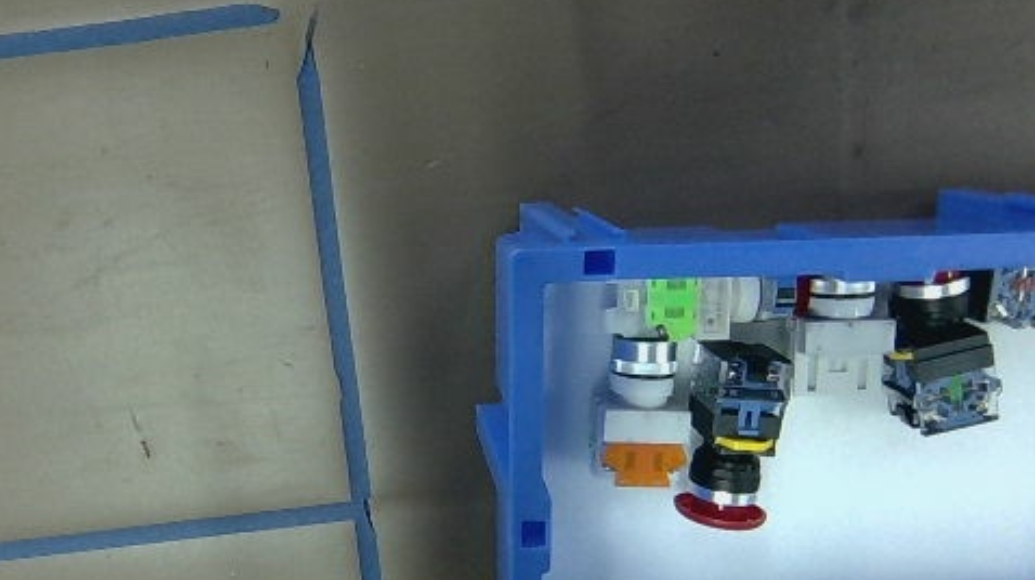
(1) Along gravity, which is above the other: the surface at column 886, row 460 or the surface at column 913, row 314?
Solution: surface at column 913, row 314
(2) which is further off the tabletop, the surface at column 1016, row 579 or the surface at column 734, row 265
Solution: surface at column 734, row 265
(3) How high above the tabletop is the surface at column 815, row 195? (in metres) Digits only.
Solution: 0.000
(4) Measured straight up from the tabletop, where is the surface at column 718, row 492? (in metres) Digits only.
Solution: 0.064
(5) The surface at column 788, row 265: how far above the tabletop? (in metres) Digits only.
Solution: 0.135
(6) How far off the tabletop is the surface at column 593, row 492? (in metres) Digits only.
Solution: 0.030
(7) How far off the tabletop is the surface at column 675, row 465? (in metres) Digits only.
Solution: 0.063
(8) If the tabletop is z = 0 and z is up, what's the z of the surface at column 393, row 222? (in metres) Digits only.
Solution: 0.000
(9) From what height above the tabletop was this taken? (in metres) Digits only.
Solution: 0.461
